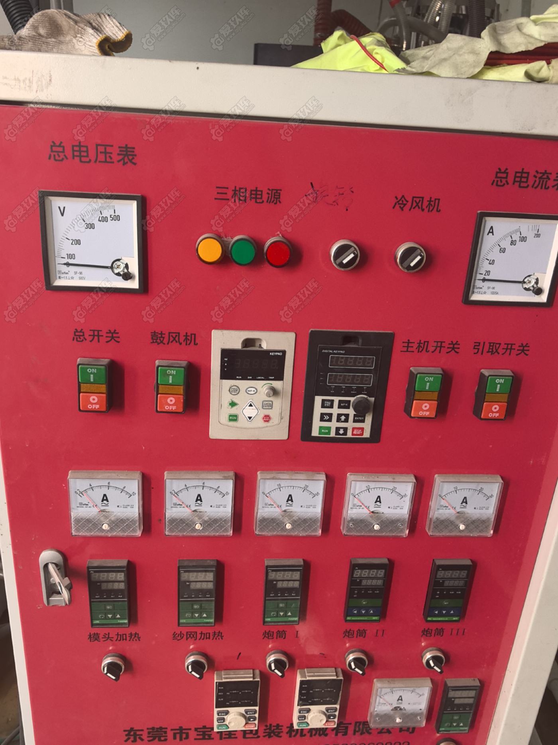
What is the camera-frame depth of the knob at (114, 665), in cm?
77.0
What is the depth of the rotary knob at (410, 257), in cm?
60.3
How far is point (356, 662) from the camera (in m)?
0.779
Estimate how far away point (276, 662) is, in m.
0.769
